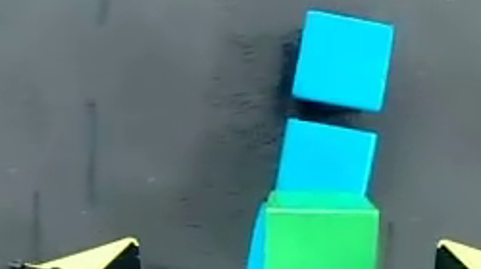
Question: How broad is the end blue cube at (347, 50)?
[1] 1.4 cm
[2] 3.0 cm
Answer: 2

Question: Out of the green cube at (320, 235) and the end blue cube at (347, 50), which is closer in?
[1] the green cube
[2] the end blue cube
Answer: 1

